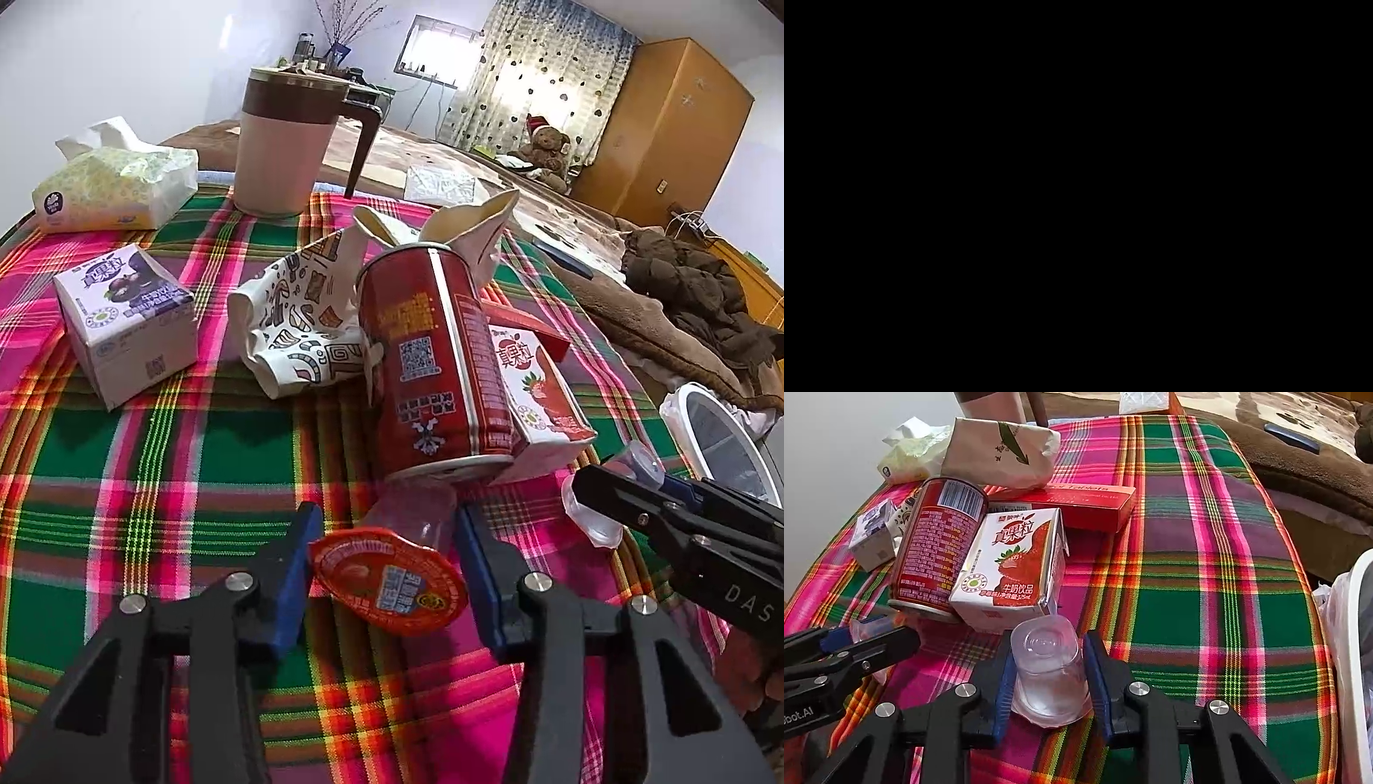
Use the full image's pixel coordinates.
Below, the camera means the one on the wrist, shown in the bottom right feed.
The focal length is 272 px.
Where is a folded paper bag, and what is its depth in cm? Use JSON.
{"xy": [1001, 455], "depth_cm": 16.4}
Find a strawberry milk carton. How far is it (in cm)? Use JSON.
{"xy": [1009, 571], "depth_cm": 14.1}
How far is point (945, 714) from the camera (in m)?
0.065
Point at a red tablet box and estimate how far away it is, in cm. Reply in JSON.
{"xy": [1088, 505], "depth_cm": 15.9}
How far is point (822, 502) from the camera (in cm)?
86.6
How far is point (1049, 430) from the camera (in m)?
0.172
